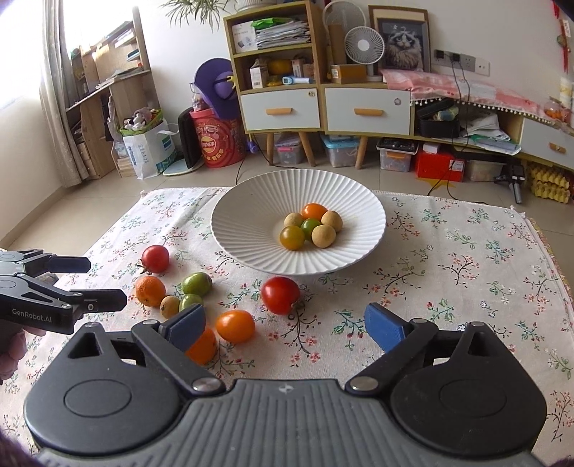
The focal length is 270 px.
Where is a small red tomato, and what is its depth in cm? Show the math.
Location: (280, 292)
Endpoints: (268, 310), (289, 278)
Apparent size = sqrt((289 - 268)^2 + (310 - 278)^2) = 38 px
Actual size: about 3.5 cm
Distance = focal length * actual size / apparent size = 270 * 3.5 / 38 = 24.9 cm
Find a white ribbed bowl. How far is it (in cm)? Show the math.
Location: (248, 216)
Endpoints: (211, 224), (385, 220)
Apparent size = sqrt((385 - 211)^2 + (224 - 220)^2) = 174 px
Actual size: about 20.0 cm
Distance = focal length * actual size / apparent size = 270 * 20.0 / 174 = 31.0 cm
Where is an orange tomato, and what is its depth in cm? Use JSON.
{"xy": [236, 326], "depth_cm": 22.2}
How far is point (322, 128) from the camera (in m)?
1.077
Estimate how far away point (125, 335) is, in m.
0.077
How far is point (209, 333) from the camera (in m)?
0.217
